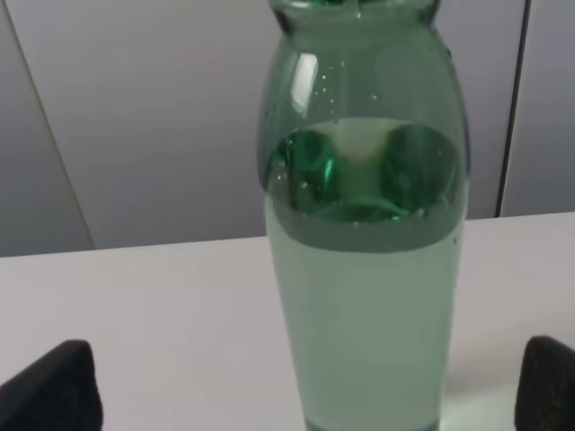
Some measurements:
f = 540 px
Pixel [509, 409] further away than pixel [47, 345]? (Y/N)
N.
Camera-to-pixel [573, 273] range, in millimeters?
Approx. 338mm.
